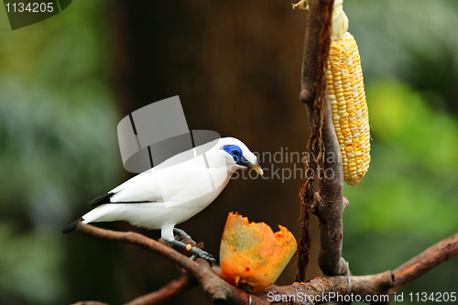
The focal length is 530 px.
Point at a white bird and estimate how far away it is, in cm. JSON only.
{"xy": [174, 190], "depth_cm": 59.3}
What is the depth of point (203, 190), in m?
0.59
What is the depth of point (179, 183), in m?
0.59
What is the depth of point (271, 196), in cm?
80.4
